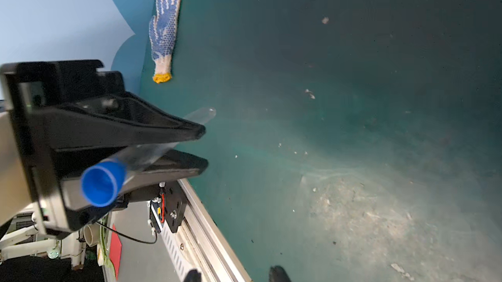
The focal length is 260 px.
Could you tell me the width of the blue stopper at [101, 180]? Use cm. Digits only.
1.9

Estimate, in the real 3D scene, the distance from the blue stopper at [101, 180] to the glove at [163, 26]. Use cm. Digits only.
48.1

